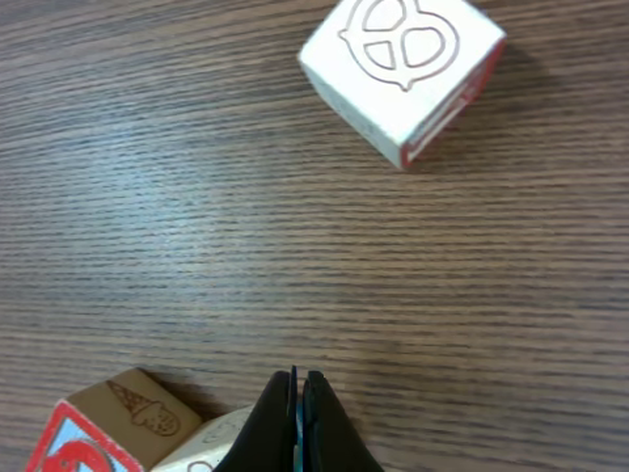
If I'm looking through this camera, how far away is the spot at (x=571, y=184)? Answer: Around 10.7 cm.
Need to know the nearer one: the spot at (x=288, y=442) or the spot at (x=201, y=417). Answer: The spot at (x=288, y=442) is closest.
The spot at (x=522, y=104) further away than the spot at (x=9, y=186)? (Y/N) Answer: N
Can you tell how far the spot at (x=294, y=194) is from the camera? Answer: Approximately 12.3 cm.
Does the gap between the lens and the spot at (x=211, y=249) exceed 9 cm? (Y/N) Answer: Y
Now find how far the spot at (x=571, y=184) is from the spot at (x=288, y=442). Answer: About 9.1 cm apart.
